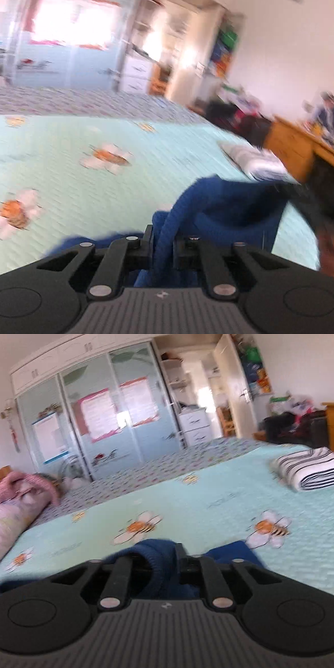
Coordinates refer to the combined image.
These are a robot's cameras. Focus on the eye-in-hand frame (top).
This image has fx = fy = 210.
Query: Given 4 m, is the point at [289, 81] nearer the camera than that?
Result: Yep
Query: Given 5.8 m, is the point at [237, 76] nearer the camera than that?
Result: Yep
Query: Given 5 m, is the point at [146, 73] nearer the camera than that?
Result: Yep
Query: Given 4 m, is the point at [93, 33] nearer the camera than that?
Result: Yep
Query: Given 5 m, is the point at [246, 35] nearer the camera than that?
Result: Yep
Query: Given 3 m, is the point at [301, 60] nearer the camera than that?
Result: Yep
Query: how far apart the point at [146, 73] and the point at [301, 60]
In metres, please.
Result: 1.84 m
